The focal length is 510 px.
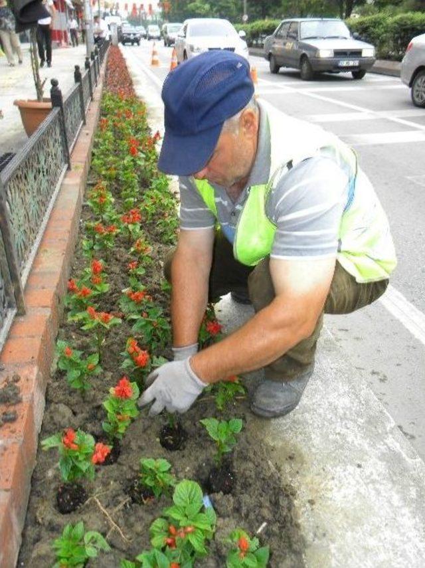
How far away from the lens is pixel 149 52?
108ft

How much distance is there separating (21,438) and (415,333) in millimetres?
2331

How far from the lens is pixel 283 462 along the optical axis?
216 centimetres

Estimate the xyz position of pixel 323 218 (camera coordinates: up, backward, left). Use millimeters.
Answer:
(225, -1753, -378)

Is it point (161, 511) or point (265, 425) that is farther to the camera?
point (265, 425)

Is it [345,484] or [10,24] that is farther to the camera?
[10,24]

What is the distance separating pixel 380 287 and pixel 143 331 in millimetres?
1174

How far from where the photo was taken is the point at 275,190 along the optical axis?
1.85m

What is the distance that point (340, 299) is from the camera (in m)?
2.28

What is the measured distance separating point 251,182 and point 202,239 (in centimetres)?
57

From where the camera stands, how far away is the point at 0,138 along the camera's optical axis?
6750 millimetres

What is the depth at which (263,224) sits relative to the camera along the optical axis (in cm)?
202

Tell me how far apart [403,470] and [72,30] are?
3300 cm

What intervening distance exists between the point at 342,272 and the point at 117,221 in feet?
7.06

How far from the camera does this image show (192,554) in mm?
1738

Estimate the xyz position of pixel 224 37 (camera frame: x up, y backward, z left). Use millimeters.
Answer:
(7707, -16031, -384)

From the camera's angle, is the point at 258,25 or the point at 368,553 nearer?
the point at 368,553

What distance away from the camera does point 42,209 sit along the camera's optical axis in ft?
11.1

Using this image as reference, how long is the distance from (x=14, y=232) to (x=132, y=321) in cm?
81

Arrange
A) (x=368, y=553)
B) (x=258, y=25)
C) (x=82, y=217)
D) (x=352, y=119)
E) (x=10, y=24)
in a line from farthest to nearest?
(x=258, y=25) → (x=10, y=24) → (x=352, y=119) → (x=82, y=217) → (x=368, y=553)

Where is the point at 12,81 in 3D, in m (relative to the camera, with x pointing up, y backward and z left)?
(4.86, -12.29, 4.80)

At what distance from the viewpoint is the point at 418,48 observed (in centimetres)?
942

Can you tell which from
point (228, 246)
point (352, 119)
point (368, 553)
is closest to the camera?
point (368, 553)
